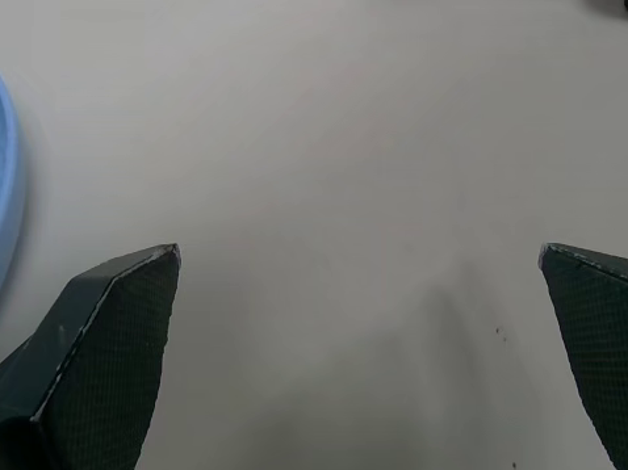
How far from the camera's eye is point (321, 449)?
11.9cm

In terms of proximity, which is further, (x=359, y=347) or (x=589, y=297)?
(x=359, y=347)

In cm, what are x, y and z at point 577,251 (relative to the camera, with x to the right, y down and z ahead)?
(4.8, 0.3, 9.4)

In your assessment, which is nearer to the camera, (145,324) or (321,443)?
(145,324)

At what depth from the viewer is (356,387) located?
0.126 metres

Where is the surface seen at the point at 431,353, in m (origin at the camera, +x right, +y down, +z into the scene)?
(0.029, 0.029, 0.127)

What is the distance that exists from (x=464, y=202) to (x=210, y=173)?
0.078m

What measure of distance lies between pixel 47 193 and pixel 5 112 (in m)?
0.028

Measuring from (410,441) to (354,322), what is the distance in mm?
31

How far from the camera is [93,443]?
66 mm

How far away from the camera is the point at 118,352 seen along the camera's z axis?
0.073 metres

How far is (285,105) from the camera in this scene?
176 millimetres

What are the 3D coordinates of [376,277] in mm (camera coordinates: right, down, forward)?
(16, 11, 138)

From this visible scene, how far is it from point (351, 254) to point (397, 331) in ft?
0.081

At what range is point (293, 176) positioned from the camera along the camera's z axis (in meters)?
0.158

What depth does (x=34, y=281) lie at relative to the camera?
15.2 cm

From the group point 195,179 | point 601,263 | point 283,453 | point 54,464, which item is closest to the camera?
point 54,464

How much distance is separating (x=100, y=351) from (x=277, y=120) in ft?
0.390

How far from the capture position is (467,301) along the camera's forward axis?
13.1cm

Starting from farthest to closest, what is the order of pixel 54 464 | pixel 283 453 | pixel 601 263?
pixel 283 453, pixel 601 263, pixel 54 464

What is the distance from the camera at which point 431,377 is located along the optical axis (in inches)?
4.89

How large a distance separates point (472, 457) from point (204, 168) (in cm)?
11.1

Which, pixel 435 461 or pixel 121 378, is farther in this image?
pixel 435 461
